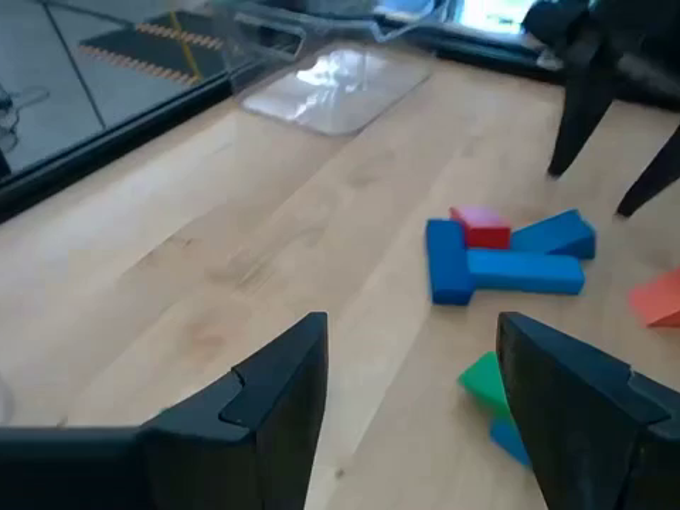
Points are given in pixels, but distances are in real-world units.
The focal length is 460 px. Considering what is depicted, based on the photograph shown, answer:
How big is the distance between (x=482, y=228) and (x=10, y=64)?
11.505 feet

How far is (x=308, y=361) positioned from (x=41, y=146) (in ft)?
8.490

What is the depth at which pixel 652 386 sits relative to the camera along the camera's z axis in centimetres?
6.5

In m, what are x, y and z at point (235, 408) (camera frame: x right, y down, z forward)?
(-0.014, 0.021, 0.064)

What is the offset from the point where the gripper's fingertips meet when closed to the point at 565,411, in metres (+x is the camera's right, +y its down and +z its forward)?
(0.020, 0.005, -0.036)

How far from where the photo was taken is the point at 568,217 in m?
0.326

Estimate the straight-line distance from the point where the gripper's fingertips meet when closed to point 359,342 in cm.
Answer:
16.3

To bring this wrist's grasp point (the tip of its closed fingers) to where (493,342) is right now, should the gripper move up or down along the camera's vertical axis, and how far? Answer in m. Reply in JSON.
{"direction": "down", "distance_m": 0.032}

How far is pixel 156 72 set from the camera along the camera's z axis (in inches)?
111.31

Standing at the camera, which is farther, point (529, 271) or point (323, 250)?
point (323, 250)

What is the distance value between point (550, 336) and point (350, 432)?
162mm

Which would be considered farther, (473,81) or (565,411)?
(473,81)

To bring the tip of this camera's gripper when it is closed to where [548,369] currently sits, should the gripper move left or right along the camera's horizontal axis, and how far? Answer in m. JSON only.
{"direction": "right", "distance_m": 0.020}

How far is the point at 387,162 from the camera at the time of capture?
41.8 centimetres

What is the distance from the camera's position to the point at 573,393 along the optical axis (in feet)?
0.229

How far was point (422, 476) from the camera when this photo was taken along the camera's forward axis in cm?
21.1

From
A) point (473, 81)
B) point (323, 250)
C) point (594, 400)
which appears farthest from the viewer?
point (473, 81)

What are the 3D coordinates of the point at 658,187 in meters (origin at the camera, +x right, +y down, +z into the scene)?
(0.189, -0.040, 0.260)

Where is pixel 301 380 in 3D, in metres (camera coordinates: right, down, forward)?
(-0.007, 0.022, 0.079)

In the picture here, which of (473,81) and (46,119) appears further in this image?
(46,119)

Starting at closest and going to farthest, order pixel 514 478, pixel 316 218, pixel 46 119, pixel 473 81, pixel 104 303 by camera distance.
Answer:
pixel 514 478 → pixel 104 303 → pixel 316 218 → pixel 473 81 → pixel 46 119

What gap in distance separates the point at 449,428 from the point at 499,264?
0.119 m

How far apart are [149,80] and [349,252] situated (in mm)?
2868

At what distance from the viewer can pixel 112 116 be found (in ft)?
7.961

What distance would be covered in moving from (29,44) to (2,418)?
375.4 centimetres

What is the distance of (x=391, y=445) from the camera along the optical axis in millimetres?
222

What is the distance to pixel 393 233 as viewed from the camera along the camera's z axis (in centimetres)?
34.3
